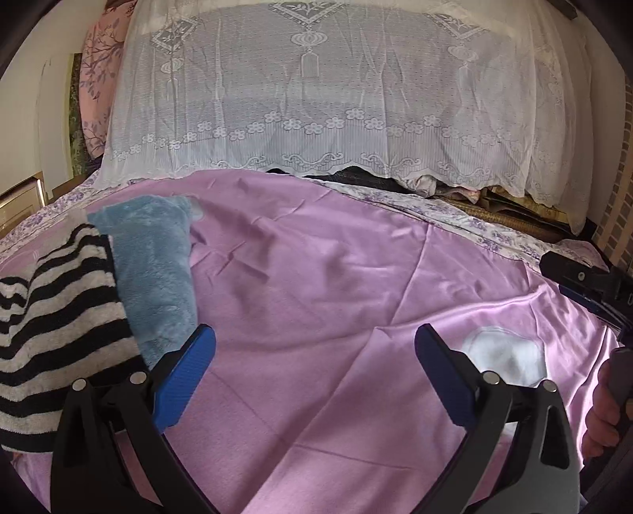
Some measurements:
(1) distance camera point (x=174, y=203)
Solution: 305mm
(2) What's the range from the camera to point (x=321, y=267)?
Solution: 318mm
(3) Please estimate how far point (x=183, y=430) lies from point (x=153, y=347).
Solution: 69mm
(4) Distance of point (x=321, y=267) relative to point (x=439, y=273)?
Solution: 190mm
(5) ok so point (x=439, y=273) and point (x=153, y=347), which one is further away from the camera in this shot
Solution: point (x=439, y=273)
